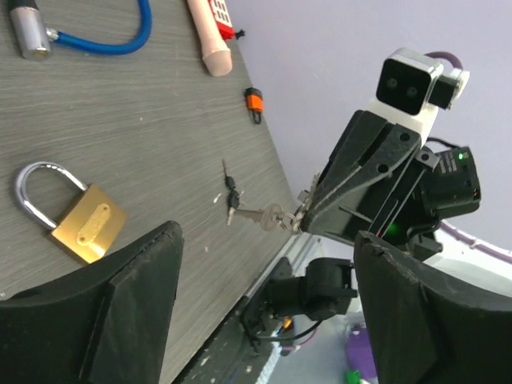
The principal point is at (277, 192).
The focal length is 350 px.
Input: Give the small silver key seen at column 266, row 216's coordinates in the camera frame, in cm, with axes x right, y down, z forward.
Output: (-0.7, 1.6, 23.1)
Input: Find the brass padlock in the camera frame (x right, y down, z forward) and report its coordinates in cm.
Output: (-17.7, 3.1, 32.3)
